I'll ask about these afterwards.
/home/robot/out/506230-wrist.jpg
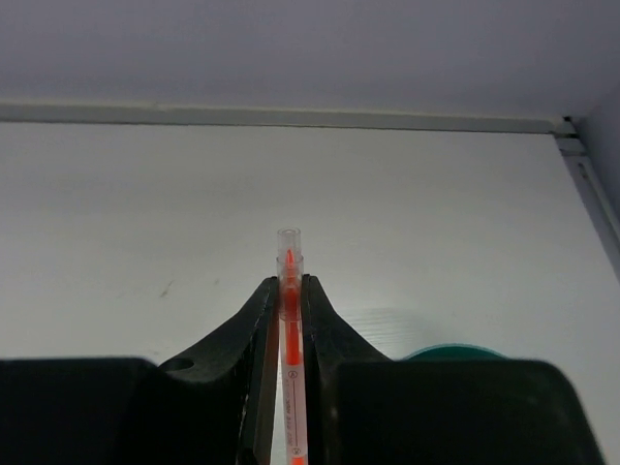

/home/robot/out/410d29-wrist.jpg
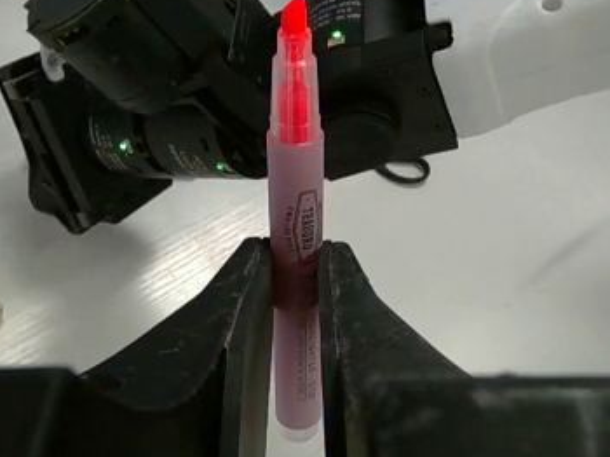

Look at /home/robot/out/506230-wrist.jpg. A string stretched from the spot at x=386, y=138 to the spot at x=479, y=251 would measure 163 mm.
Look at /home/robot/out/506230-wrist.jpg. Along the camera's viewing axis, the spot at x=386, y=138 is 473 mm out.
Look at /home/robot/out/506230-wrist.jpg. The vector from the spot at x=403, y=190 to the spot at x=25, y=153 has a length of 388 mm.
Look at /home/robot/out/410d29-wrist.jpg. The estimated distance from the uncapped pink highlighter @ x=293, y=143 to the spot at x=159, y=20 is 144 mm.
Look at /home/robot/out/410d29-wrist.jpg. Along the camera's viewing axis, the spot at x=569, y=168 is 627 mm out.
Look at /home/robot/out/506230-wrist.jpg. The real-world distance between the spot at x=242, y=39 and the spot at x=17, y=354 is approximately 344 mm.
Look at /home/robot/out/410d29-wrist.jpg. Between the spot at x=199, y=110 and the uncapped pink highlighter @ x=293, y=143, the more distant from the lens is the spot at x=199, y=110.
